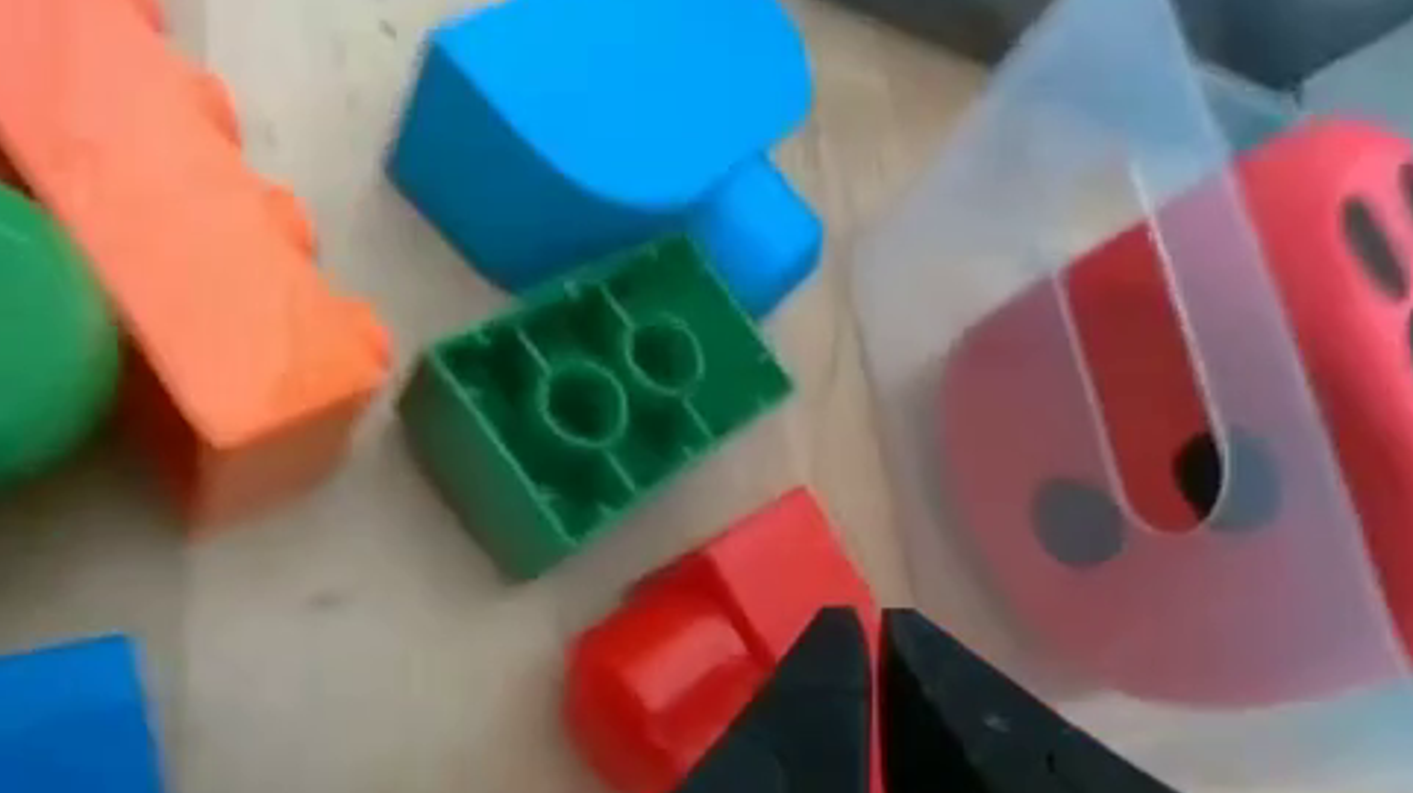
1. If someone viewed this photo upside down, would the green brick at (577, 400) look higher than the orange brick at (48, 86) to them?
yes
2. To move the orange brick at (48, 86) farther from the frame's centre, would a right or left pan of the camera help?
right
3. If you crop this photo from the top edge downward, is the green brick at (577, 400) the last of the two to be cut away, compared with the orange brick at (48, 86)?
yes
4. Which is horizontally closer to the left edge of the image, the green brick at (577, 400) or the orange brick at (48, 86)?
the orange brick
